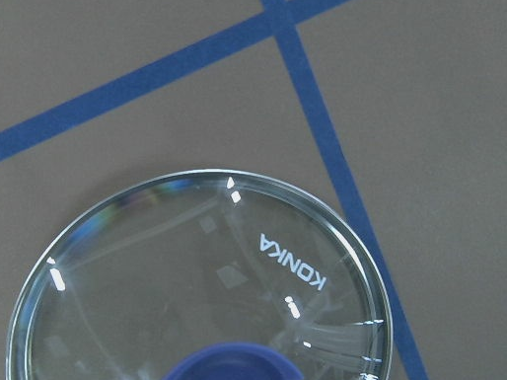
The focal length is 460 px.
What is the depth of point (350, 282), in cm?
21.7
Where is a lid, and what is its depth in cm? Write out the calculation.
Location: (203, 319)
Opposite edges: (13, 315), (389, 315)
Size in pixels = 389 − 13 = 376 px
Actual size ≈ 17.2 cm
Distance = focal length × actual size ÷ size in pixels = 460 × 17.2 ÷ 376 = 21.0 cm
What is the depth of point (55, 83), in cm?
18.5
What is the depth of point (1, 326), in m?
0.200
